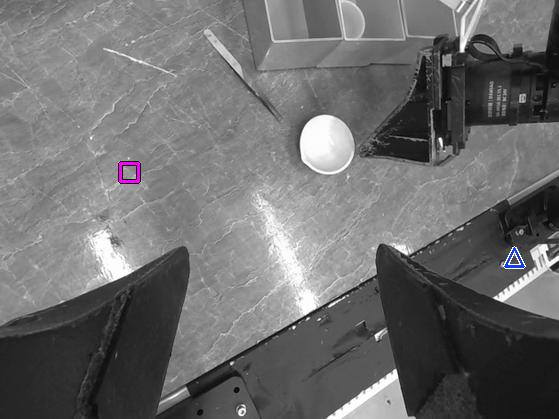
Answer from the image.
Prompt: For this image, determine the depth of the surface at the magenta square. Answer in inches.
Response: Close to 13.3 inches.

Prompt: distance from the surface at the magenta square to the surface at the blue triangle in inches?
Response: Best guess: 20.5 inches.

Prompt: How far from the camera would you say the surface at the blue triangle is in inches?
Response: About 19.4 inches from the camera.

